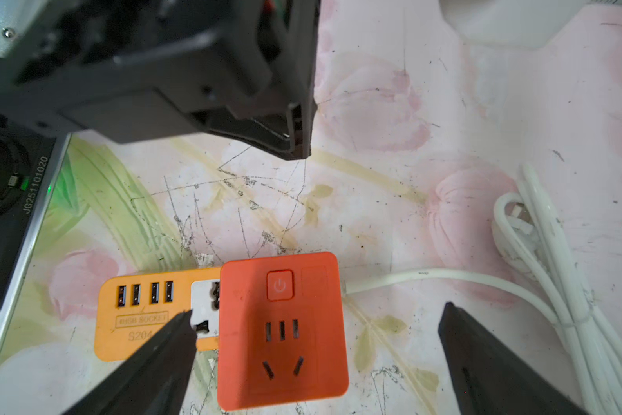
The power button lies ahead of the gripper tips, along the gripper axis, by 3.2 centimeters.
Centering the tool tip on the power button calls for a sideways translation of 1.9 centimeters to the left.
